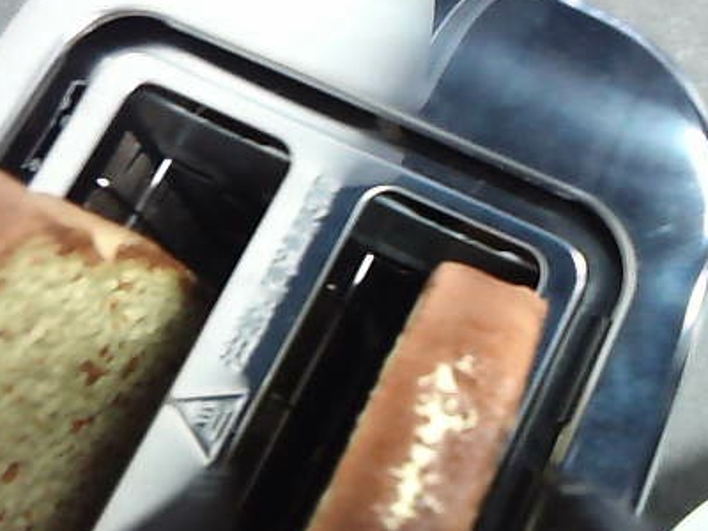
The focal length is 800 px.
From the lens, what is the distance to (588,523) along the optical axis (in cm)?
10.4

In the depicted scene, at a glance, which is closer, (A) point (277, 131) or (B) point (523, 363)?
(B) point (523, 363)

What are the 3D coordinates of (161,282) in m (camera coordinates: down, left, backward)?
(0.004, 0.039, -0.166)

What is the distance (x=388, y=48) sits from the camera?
17.1cm

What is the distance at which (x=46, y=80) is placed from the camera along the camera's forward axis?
0.577ft

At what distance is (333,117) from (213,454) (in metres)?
0.07

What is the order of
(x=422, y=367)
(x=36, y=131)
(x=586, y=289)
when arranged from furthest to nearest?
1. (x=36, y=131)
2. (x=586, y=289)
3. (x=422, y=367)

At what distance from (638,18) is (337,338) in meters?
0.27

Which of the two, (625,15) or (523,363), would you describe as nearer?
(523,363)

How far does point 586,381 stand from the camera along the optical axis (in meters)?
0.14

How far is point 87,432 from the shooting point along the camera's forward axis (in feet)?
0.53

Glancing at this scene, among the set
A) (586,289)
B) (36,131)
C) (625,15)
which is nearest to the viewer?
(586,289)

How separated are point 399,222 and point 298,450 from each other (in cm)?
5.1

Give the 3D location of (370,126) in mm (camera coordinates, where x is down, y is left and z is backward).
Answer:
(-28, -3, -166)

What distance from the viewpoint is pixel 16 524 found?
0.494ft

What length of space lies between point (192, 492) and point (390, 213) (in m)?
0.07

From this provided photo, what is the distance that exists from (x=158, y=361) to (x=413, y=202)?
6.3 cm

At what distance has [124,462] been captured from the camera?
17.1cm

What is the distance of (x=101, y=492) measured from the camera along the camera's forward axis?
16.7cm

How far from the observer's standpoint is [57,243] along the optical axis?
0.461ft

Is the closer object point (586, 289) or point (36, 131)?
point (586, 289)

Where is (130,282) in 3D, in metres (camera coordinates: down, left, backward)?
(0.003, 0.044, -0.160)
